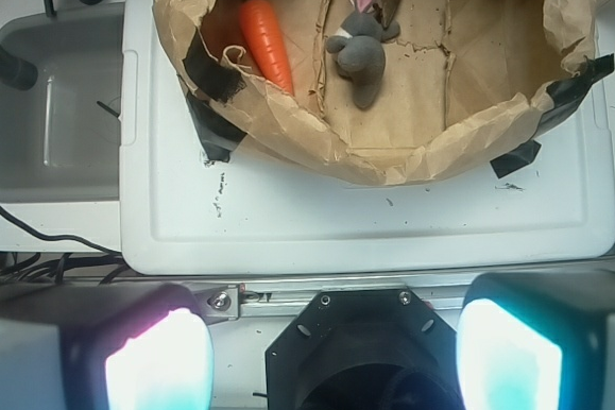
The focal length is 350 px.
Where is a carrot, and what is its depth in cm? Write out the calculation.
Pixel: (258, 20)
Opposite edges: (243, 35), (278, 23)
Apparent span = √((278 − 243)² + (35 − 23)²) = 37 px
Physical span ≈ 2.9 cm
Depth = focal length × physical span / apparent span = 350 × 2.9 / 37 = 27.4 cm
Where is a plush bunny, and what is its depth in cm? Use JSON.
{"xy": [355, 47], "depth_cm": 24.5}
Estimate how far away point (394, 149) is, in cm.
28.4
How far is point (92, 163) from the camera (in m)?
0.373
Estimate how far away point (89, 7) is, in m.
0.319
